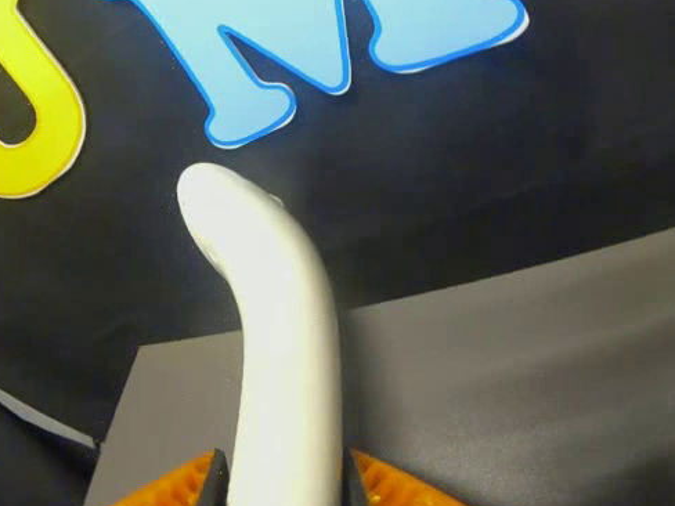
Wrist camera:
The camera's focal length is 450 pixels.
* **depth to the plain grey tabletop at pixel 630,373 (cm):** 15.4
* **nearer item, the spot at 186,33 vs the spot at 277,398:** spot at 277,398
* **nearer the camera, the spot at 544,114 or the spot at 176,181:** spot at 544,114
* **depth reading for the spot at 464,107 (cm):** 42.0
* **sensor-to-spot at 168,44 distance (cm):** 39.9
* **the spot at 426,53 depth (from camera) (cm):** 38.5
